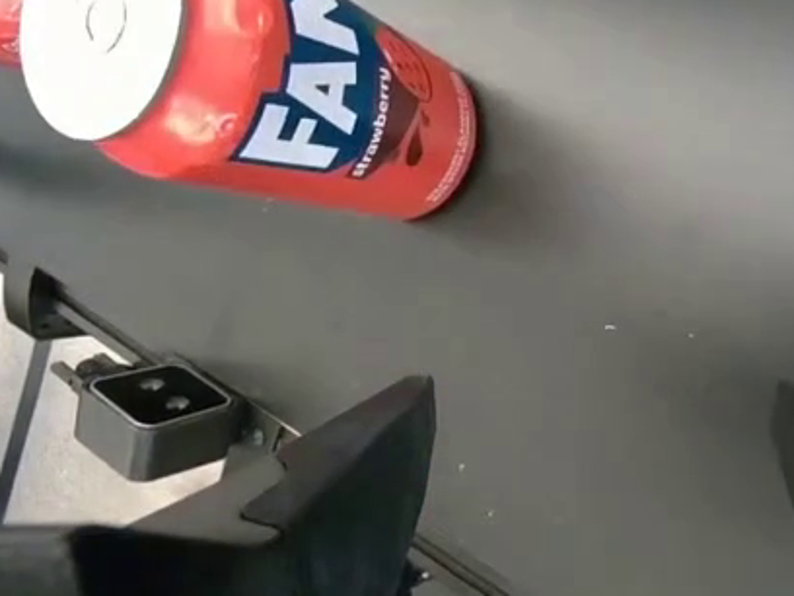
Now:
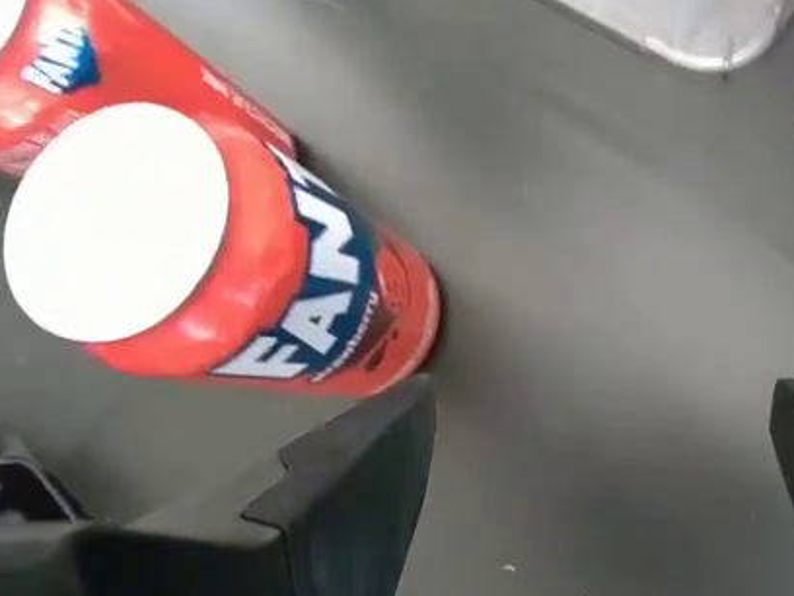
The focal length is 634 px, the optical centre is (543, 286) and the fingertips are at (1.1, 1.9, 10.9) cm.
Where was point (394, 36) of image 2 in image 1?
out of view
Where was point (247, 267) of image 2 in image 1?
[221, 25]
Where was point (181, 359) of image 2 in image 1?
[191, 146]
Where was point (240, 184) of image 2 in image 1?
out of view
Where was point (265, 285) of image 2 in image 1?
[249, 45]
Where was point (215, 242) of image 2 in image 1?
[178, 2]
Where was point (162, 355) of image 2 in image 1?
[170, 143]
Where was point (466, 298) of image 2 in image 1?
[505, 116]
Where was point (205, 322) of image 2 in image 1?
[198, 95]
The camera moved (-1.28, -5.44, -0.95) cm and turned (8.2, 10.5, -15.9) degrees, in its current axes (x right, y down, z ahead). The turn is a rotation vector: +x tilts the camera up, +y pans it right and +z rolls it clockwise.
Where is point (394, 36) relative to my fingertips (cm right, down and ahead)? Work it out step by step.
Match in image 1: out of view, so can't triangulate
Depth by eye ~ 28.8 cm
Right of the camera = (x - centre x) * depth / focal length = (394 - 543) * 28.8 / 634 = -6.8 cm
Down from the camera = (y - centre y) * depth / focal length = (36 - 286) * 28.8 / 634 = -11.4 cm
From the fingertips = (right, down, depth) - fingertips = (-6.8, -11.4, 28.8) - (1.1, 1.9, 10.9) = (-7.9, -13.3, 17.9) cm
Between the fingers? no
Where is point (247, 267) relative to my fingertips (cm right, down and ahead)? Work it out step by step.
Match in image 1: (221, 25)
Lens distortion: small
Without the rotation = (221, 25) rotated by (-8.2, -10.5, 15.9) degrees = (165, 8)
Parallax in y = 8 - 267 = -259 px
Pixels from centre = 8 - 286 = -278 px
Depth = (focal length * move down - pixels from centre * move ahead) / parallax = (634 * (-5.44) - (-278) * (-0.95)) / (-259) = (-3448.96 - 264.1) / (-259) = -3713.06 / (-259) = 14.3 cm
Right of the camera = (x - centre x) * depth / focal length = (247 - 543) * 14.3 / 634 = -6.7 cm
Down from the camera = (y - centre y) * depth / focal length = (267 - 286) * 14.3 / 634 = -0.4 cm
From the fingertips = (right, down, depth) - fingertips = (-6.7, -0.4, 14.3) - (1.1, 1.9, 10.9) = (-7.8, -2.3, 3.4) cm
Between the fingers? no
